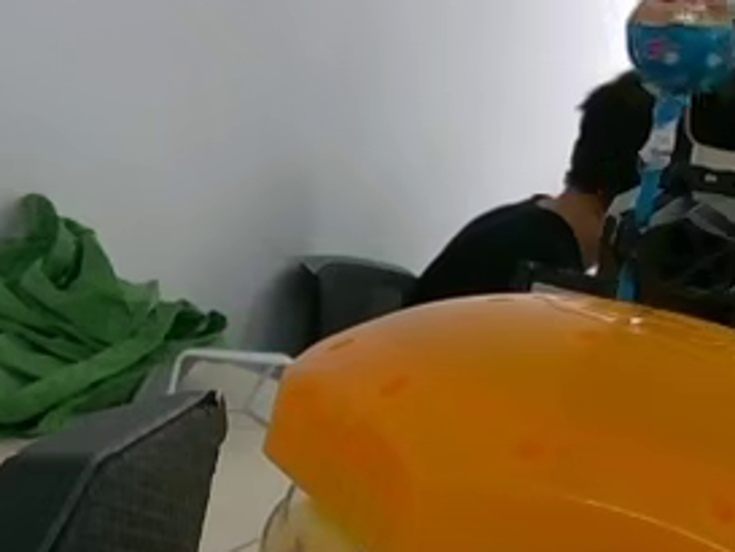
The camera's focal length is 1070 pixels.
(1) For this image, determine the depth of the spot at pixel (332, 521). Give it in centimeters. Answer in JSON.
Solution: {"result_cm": 16}
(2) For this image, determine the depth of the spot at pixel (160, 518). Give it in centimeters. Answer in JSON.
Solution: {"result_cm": 9}
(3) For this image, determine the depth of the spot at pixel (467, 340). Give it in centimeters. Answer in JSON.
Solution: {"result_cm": 17}
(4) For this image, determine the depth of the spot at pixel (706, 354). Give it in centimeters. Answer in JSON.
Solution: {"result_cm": 17}
